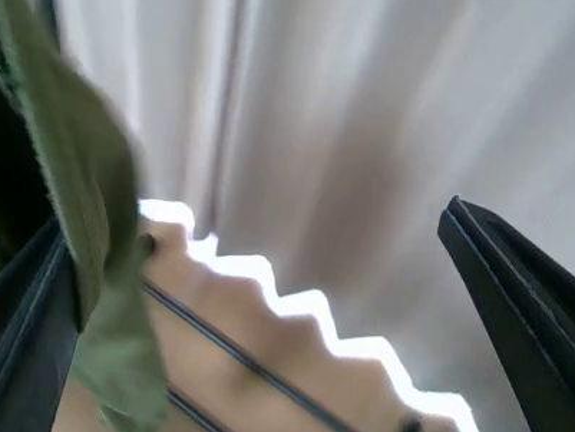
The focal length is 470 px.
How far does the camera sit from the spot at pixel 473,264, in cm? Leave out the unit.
18.0
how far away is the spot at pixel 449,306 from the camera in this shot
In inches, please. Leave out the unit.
32.6
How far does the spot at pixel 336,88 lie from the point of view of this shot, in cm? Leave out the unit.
63.0
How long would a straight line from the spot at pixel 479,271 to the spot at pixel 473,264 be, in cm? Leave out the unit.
0.6
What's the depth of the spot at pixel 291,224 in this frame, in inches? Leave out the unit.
34.5
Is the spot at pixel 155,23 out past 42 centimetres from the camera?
yes
